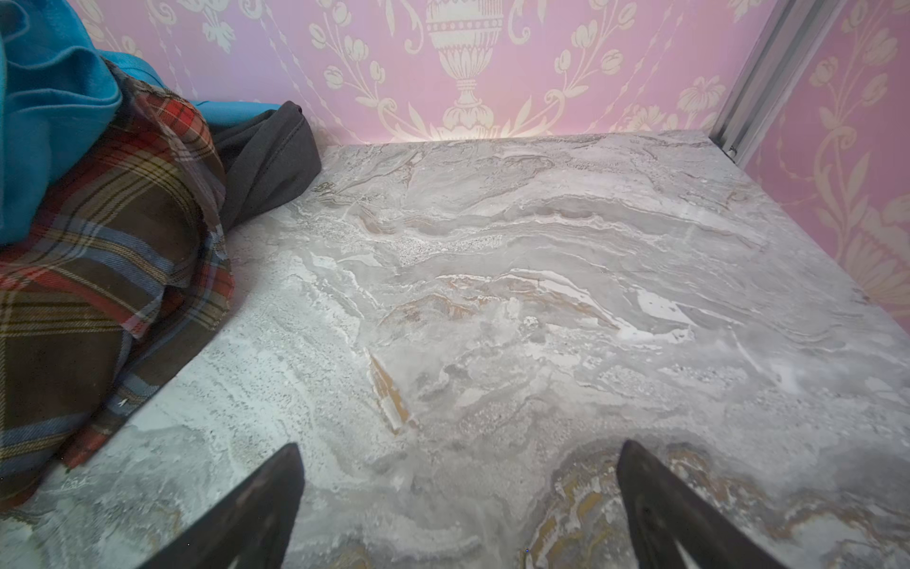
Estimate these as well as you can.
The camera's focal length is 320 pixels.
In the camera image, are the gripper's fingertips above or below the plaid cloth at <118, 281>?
In the camera image, the gripper's fingertips are below the plaid cloth at <118, 281>.
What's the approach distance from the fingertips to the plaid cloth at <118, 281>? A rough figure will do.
That'd be 10 centimeters.
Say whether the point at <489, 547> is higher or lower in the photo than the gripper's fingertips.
The point at <489, 547> is lower in the photo.
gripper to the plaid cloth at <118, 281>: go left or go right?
Left!
